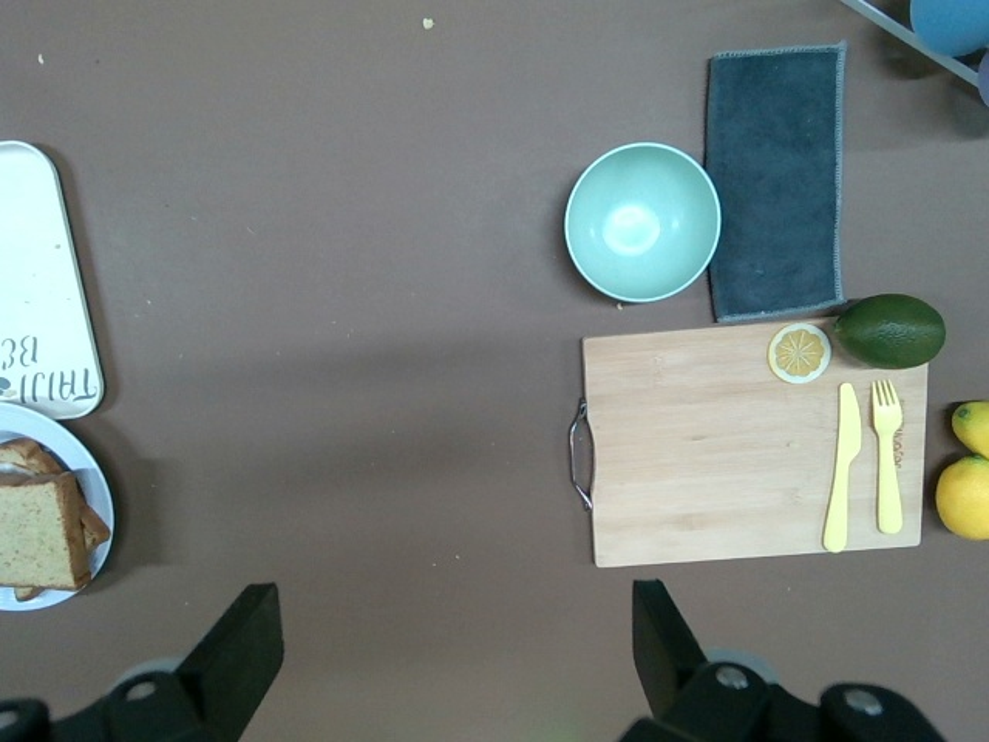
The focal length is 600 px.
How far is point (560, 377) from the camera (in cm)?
58.7
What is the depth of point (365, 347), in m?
0.58
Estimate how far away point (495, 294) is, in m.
0.57
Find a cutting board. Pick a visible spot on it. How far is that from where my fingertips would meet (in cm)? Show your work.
Where the fingertips would meet: pixel (458, 591), depth ~ 16.4 cm
Cutting board: pixel (727, 449), depth ~ 58.9 cm
Forward = object depth - fingertip depth = 58.9 - 16.4 = 42.5 cm
Right of the fingertips ~ 23.7 cm
Down from the fingertips ~ 1.5 cm
Straight-line distance = sqrt(forward**2 + right**2 + down**2) = sqrt(42.5**2 + 23.7**2 + 1.5**2) = 48.7 cm
